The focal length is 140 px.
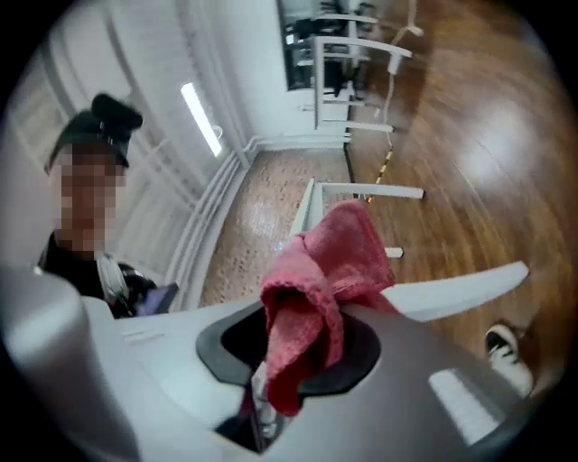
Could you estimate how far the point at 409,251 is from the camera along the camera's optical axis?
824 mm

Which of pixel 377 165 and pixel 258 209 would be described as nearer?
pixel 377 165

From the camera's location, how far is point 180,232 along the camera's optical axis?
187.6cm

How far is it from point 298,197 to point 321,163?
1107mm

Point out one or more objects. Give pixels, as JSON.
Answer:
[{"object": "person", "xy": [91, 226]}, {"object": "foot bar", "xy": [461, 285]}, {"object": "cloth", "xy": [315, 280]}]

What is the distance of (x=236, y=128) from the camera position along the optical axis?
2.51 metres

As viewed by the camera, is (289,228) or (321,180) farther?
(321,180)

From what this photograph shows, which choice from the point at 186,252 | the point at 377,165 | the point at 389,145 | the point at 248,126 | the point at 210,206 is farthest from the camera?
the point at 248,126

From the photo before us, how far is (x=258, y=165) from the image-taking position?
319.3 centimetres

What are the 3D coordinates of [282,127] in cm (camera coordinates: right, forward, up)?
(-23.5, 281.0, 237.6)

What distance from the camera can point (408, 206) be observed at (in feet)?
2.79

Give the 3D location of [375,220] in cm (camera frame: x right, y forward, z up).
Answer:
(101.8, 151.8, 8.4)

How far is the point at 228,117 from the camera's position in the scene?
2.14m

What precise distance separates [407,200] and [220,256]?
246.9 cm

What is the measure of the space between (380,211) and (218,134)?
3.20 meters

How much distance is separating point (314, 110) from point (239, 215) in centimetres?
203.5

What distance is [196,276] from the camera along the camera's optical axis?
6.043 feet

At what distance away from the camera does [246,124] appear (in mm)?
2751
